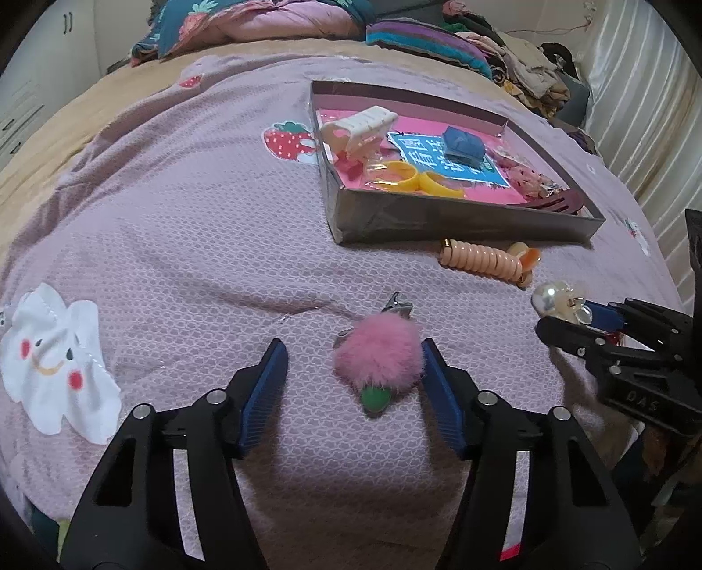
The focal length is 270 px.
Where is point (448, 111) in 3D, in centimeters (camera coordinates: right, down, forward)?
(13.5, -23.2, 30.3)

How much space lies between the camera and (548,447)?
0.051 metres

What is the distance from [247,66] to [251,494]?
573mm

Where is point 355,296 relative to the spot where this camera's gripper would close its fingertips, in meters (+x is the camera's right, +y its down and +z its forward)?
(0.003, -0.026, 0.010)

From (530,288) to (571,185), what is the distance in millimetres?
205

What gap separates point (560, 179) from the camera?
253 millimetres

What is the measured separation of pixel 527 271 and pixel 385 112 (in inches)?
6.71

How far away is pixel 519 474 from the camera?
90 millimetres

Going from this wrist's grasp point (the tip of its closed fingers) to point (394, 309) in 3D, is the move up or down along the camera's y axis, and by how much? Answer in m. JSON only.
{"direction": "up", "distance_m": 0.020}

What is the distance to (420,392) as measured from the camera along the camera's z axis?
0.384ft

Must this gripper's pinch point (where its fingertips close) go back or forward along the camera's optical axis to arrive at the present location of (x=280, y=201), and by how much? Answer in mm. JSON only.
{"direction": "forward", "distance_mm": 42}

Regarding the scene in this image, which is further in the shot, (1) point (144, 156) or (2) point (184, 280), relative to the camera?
(1) point (144, 156)

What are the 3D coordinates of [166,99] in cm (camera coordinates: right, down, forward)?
(-24.5, -23.9, 23.5)

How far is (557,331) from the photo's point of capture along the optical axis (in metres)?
0.129

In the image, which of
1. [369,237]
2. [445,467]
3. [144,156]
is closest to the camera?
[445,467]

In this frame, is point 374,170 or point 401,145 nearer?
point 374,170

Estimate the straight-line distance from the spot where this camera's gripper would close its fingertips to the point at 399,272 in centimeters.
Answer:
5.3

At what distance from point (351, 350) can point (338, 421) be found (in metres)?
0.034

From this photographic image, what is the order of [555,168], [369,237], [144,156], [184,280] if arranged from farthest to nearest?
[555,168], [144,156], [369,237], [184,280]

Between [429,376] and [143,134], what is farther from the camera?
[143,134]

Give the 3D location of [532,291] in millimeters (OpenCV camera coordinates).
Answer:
(131, 8, 163)

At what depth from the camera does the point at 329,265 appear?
0.148 meters

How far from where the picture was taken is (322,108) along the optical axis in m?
0.275

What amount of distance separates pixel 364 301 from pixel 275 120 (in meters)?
0.217

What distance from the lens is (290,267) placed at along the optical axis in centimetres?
14.3

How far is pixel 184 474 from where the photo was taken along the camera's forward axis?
79 mm

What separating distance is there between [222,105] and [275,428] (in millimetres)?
332
